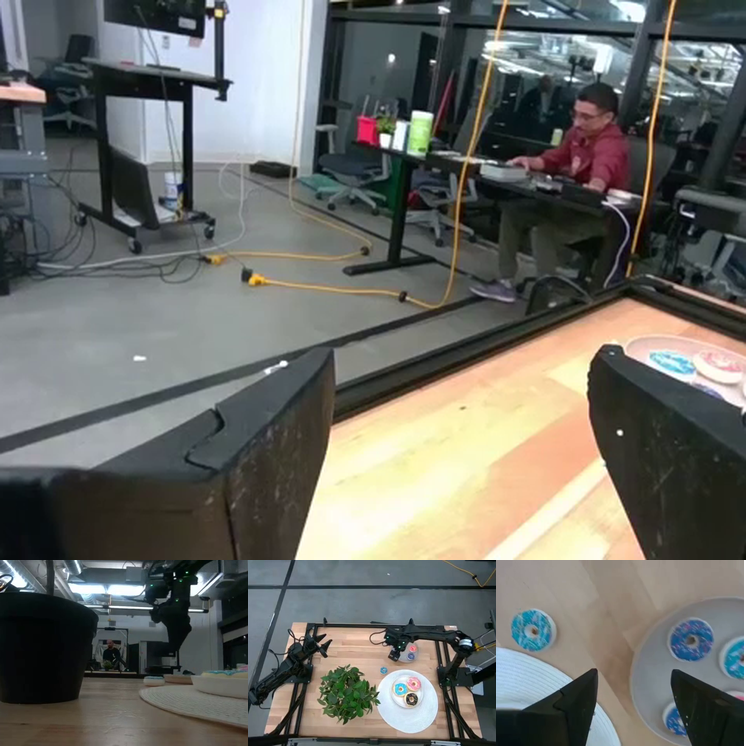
Operator: Report the depth value at the point at [155, 214]. (Unit: m) No need to be exact.
Robot: 2.6
Operator: Report the depth value at the seated person near [577, 164]. (Unit: m) No need to be exact.
Robot: 2.1
Operator: Report the depth value at the point at [209, 205]. (Unit: m) No need to be exact.
Robot: 3.6
Operator: Report the depth value at the point at [271, 237]. (Unit: m) No need to be exact.
Robot: 3.3
Operator: Report the depth value at the point at [428, 164]. (Unit: m) No need to be exact.
Robot: 2.3
Operator: Report the depth value at the point at [627, 195]. (Unit: m) No need to be exact.
Robot: 2.0
